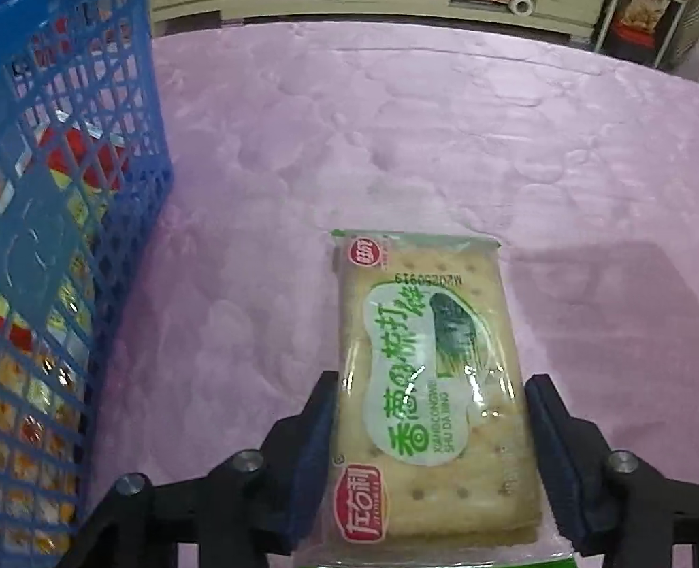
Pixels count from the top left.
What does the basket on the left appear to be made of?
It appears to be made of plastic.

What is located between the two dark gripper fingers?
A packet of crackers

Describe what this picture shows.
A robot gripper with two dark fingers is positioned around a clear-wrapped packet of crackers with green and red printing, over a pinkish-purple surface with a blue basket of packaged items at the left.

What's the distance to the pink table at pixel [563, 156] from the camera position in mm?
216 mm

